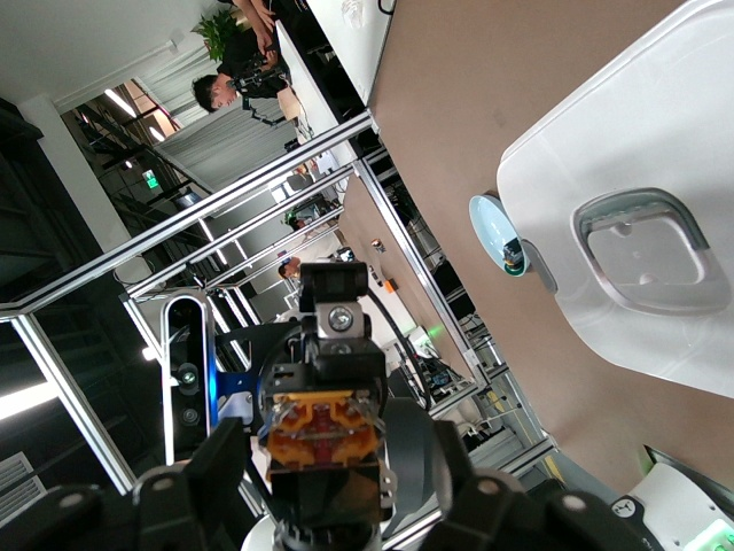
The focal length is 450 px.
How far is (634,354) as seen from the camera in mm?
385

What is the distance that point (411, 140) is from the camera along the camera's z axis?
113.9 centimetres

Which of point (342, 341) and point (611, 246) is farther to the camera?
point (611, 246)

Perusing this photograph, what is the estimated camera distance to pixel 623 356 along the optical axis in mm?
404

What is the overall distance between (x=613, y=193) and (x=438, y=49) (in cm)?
57.0

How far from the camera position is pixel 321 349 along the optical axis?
0.511 ft

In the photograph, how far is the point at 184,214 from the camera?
1281 mm

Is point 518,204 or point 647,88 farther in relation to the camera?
point 518,204

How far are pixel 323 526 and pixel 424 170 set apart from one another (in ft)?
3.553

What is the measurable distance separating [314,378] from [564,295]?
0.366 metres

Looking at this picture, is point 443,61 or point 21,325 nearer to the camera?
point 443,61

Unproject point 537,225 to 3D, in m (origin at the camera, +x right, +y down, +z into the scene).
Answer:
(0.160, -0.050, 0.424)

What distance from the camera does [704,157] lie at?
0.227m

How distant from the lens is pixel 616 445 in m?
0.949

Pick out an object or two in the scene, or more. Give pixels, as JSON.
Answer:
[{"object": "switch", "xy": [713, 536]}]

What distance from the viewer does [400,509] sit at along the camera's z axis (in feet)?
1.110

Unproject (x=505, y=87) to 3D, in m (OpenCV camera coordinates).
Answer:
(0.195, -0.274, 0.638)

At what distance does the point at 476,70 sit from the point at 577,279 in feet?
1.396
